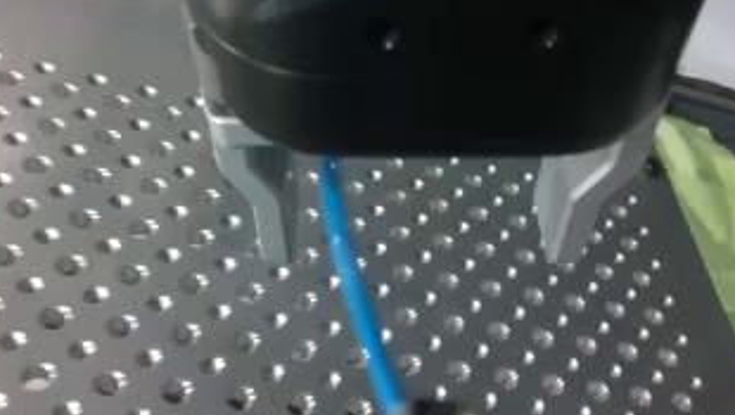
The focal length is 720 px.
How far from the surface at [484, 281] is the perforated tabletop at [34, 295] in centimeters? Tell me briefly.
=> Roughly 16.9 centimeters in a straight line.
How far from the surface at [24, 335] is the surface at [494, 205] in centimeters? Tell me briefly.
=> Roughly 19.9 centimeters in a straight line.
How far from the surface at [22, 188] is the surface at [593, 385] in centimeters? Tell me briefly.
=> Roughly 22.5 centimeters in a straight line.
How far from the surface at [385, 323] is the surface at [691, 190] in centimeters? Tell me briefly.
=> Roughly 20.9 centimeters in a straight line.
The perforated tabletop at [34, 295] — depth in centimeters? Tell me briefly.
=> 22.9 centimeters or so.
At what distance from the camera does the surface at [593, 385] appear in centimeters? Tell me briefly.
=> The surface at [593, 385] sits about 28.5 centimeters away.
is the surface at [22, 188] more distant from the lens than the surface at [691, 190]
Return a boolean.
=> False
